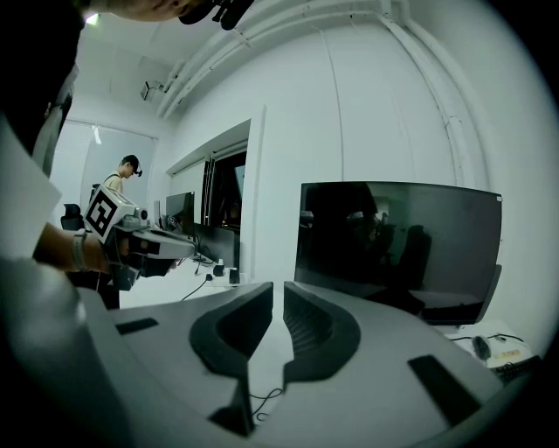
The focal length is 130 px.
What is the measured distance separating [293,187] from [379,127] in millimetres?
495

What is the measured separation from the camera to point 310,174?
0.59 m

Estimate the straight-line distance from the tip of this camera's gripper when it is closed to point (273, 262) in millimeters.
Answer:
620

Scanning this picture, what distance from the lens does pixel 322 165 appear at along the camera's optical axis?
56.4 cm

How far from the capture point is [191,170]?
1.51m

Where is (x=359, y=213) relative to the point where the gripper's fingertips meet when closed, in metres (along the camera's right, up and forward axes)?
(0.208, 0.073, 0.199)

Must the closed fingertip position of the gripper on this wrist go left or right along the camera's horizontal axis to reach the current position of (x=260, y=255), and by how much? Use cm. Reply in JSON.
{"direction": "left", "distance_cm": 10.4}

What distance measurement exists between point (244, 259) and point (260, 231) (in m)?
0.22

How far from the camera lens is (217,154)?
1236 mm

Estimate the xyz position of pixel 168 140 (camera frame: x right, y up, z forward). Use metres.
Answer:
(-1.978, 1.421, 1.704)

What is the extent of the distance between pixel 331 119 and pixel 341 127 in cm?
6.9

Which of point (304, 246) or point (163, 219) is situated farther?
point (163, 219)

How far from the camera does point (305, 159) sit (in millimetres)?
605

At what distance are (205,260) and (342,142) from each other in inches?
43.04

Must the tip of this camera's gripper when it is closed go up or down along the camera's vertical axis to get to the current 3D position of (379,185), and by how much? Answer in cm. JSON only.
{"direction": "up", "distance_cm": 13.9}

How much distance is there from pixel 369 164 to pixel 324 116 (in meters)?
0.33

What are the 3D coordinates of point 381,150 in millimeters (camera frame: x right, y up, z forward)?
(423, 292, 435)

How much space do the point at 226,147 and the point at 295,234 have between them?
3.679 feet

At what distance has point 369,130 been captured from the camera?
0.45 m

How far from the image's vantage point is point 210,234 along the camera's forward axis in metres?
0.84

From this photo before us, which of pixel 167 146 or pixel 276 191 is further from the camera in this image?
pixel 167 146

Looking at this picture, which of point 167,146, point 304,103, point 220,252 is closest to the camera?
point 304,103

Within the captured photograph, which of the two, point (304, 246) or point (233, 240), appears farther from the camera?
point (233, 240)

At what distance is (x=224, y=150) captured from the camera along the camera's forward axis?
116.8cm

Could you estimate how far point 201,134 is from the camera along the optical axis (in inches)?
45.48

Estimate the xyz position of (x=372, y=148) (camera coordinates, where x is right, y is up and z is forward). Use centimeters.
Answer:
(39.2, 30.7, 45.2)

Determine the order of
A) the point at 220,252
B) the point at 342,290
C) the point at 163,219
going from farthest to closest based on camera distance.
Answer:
the point at 163,219, the point at 220,252, the point at 342,290
